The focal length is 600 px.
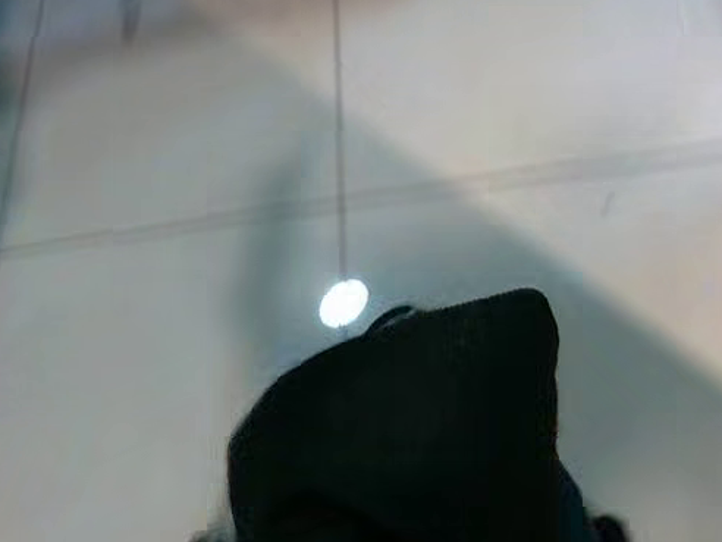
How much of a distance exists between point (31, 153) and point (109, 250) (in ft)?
0.826

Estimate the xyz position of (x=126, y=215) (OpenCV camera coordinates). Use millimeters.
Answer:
(-352, -84, 921)

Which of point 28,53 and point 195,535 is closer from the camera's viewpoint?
point 195,535

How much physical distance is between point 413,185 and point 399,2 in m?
0.333

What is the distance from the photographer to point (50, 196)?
965 mm

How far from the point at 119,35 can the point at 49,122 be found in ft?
0.639

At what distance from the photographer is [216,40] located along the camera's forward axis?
3.320 feet

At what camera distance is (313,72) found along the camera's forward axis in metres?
0.940

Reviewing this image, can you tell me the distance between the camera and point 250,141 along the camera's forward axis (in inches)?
36.20

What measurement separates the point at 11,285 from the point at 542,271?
2.558 ft

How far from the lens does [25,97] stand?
105.9 centimetres

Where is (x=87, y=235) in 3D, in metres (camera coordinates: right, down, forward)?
(-0.413, -0.053, 0.923)

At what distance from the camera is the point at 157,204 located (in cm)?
91.6

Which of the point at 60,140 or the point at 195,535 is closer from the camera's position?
the point at 195,535

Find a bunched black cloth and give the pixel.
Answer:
(404, 457)

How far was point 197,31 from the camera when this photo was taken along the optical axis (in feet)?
3.379

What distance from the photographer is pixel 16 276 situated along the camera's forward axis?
928 millimetres

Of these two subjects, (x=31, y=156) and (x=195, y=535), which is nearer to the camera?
(x=195, y=535)
